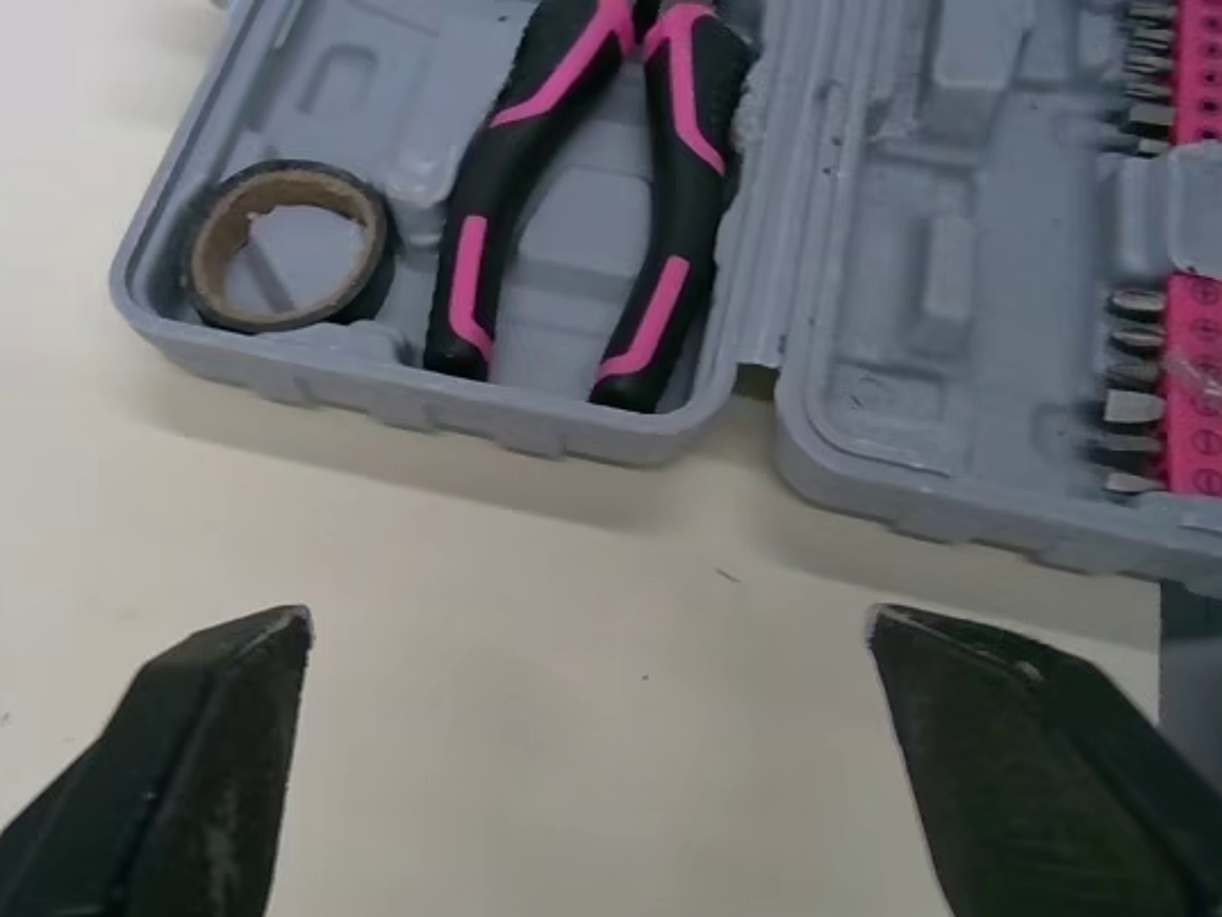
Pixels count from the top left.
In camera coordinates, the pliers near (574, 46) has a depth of 0.186 m.
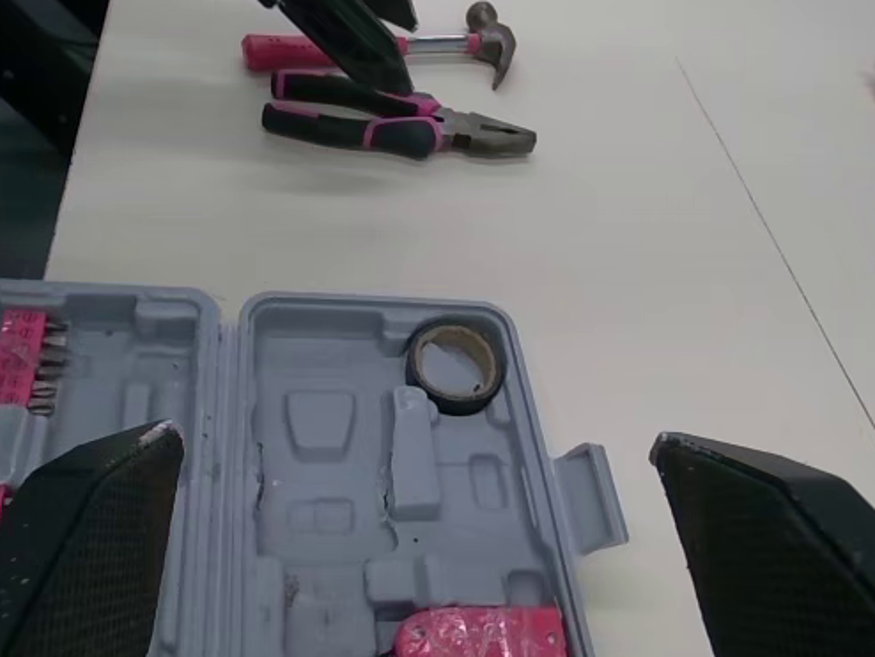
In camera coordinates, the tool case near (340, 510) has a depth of 0.258 m.
